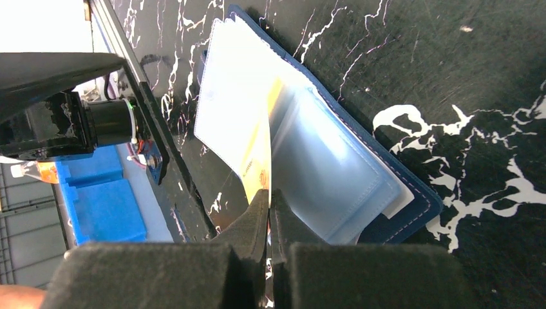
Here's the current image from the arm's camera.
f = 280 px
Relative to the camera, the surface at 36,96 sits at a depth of 0.134 metres.
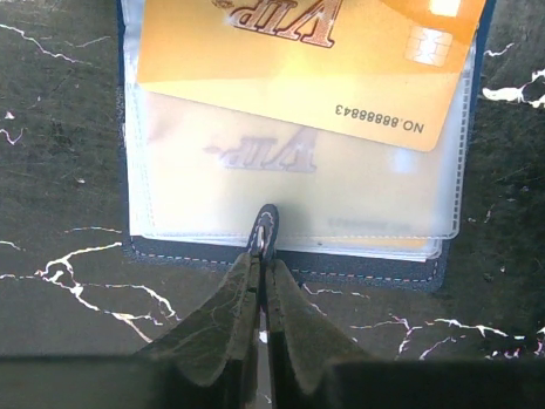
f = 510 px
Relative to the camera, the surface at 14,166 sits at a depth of 0.165 metres.
